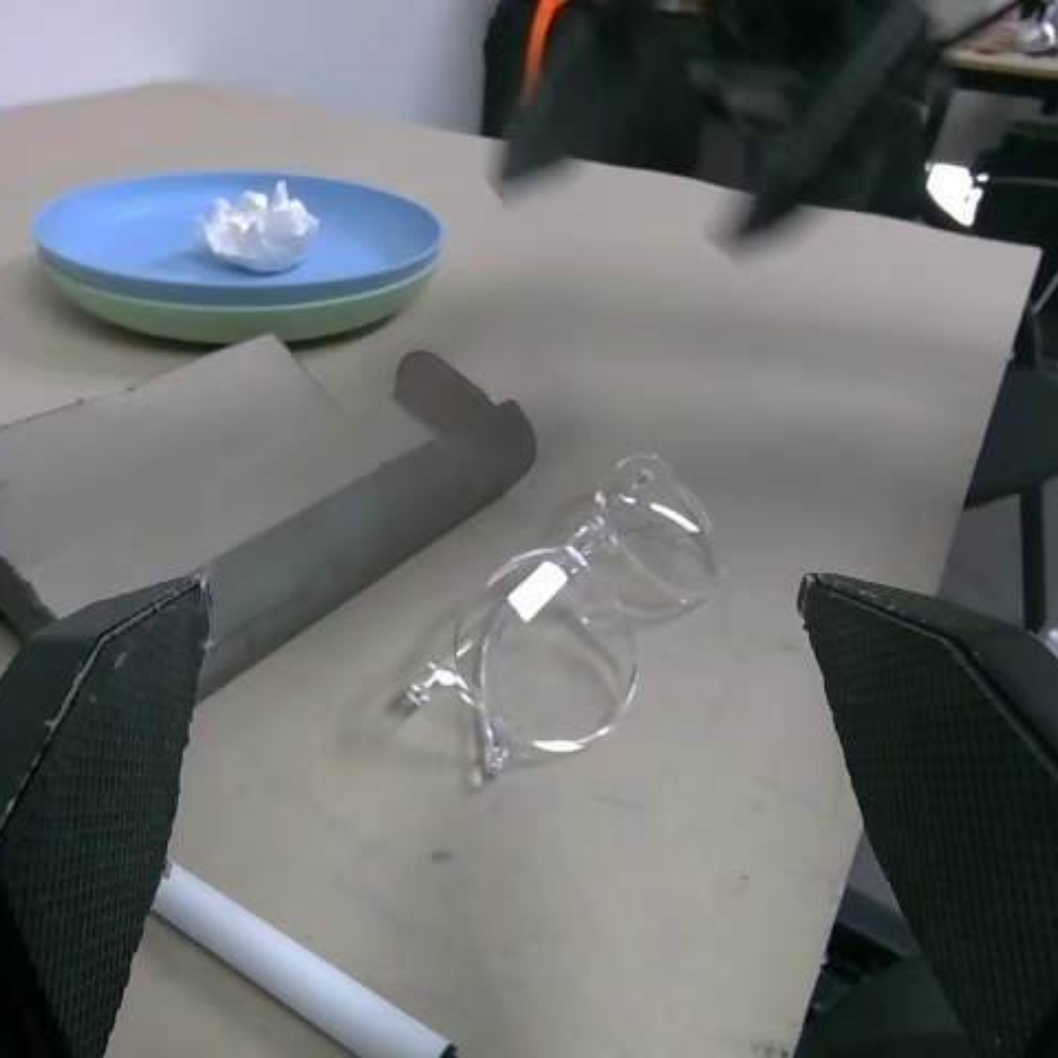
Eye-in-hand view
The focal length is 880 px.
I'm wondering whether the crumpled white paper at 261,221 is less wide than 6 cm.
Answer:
yes
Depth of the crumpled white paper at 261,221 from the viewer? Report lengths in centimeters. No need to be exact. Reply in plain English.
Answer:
The crumpled white paper at 261,221 sits 43 cm from the camera.
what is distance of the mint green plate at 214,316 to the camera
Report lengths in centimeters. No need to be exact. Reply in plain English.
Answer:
Looking through the camera, the mint green plate at 214,316 is about 37 cm away.
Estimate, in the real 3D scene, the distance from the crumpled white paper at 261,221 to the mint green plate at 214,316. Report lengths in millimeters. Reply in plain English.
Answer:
The crumpled white paper at 261,221 and the mint green plate at 214,316 are 90 mm apart.
